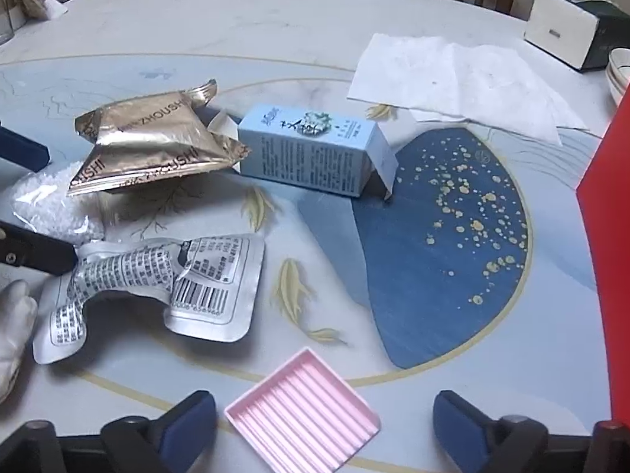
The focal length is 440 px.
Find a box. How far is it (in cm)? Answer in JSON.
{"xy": [305, 148], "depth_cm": 21.9}
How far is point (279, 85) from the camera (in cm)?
30.9
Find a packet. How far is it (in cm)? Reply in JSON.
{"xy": [151, 138], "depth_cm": 20.5}
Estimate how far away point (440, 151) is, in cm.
27.0
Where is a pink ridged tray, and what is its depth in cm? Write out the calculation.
Location: (302, 418)
Endpoints: (267, 378), (343, 463)
Span in pixels = sqrt((343 - 267)^2 + (463 - 378)^2) = 114 px
Real span: about 4.4 cm
Depth = focal length * real span / span in pixels = 440 * 4.4 / 114 = 17.0 cm
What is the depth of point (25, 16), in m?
0.450
